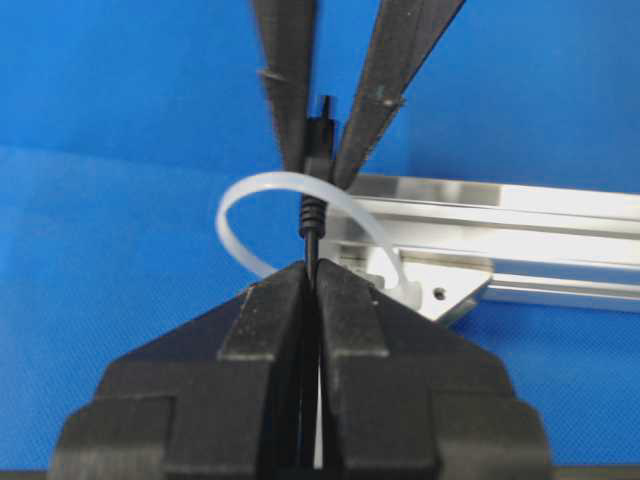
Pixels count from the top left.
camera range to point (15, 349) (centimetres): 20.6
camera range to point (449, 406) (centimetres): 7.5
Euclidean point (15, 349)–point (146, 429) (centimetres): 15.5
